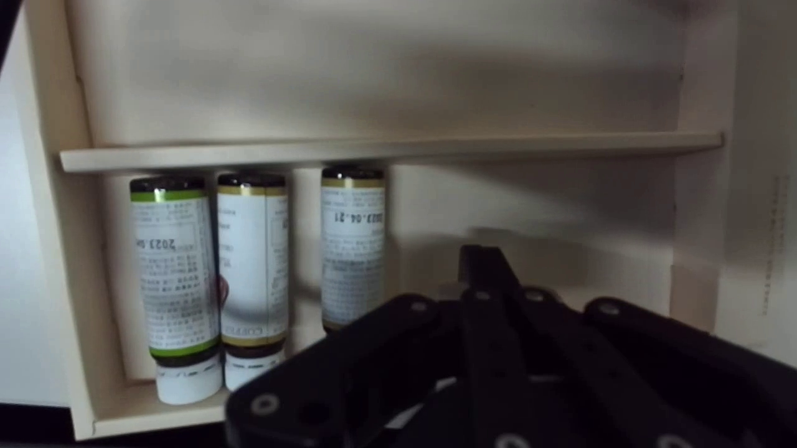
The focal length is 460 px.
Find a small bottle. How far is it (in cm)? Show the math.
Position in the image: (352, 184)
Edges: (322, 249), (383, 249)
Apparent size = 383 − 322 = 61 px
Real size ≈ 2.3 cm
Distance from the camera = focal length × real size / apparent size = 460 × 2.3 / 61 = 17.3 cm
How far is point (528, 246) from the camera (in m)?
0.203
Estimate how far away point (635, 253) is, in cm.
21.5
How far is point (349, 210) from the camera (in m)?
0.165
